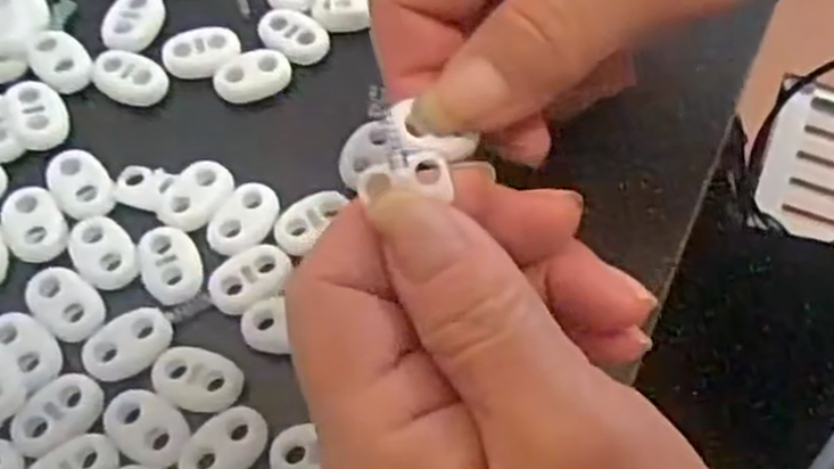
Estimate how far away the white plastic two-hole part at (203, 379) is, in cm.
22.6
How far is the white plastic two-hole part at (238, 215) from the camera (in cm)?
24.6
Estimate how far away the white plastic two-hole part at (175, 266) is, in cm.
24.0
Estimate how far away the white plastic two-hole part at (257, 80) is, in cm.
26.9
